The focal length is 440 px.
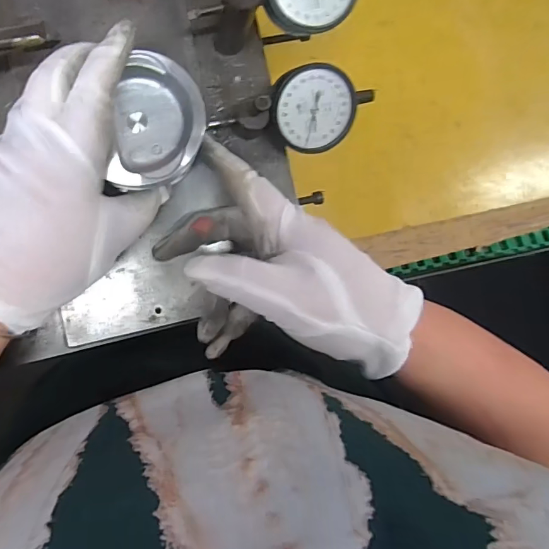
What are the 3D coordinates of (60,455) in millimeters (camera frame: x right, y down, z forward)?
(-80, 66, 160)

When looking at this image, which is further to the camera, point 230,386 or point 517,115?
point 517,115

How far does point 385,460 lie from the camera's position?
15.6cm

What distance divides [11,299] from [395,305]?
0.182 m

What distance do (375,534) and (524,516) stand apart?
42 mm

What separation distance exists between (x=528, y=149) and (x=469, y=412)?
1.258 feet

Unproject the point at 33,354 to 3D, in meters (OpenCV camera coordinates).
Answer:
(-0.158, 0.052, 0.273)

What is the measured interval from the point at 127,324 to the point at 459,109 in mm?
408

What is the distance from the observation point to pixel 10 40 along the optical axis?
20.1 cm

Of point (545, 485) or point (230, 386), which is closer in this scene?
point (545, 485)

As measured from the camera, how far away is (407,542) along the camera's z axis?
13.7 cm

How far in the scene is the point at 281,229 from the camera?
234 mm

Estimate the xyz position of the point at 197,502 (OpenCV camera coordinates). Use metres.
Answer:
(-0.025, 0.066, 0.139)

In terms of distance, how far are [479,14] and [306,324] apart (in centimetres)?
44.6

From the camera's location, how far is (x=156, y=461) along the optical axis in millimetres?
151

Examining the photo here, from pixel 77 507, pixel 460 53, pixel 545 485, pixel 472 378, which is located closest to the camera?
pixel 77 507

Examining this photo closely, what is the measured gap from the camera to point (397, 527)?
0.139m

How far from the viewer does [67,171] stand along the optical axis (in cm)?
18.5

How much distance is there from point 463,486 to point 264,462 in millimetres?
58

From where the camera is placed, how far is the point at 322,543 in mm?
133

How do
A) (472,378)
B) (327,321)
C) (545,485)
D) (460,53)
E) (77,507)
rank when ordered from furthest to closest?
(460,53), (472,378), (327,321), (545,485), (77,507)

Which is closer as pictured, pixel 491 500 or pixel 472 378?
pixel 491 500

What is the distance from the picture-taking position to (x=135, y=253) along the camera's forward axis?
0.274m
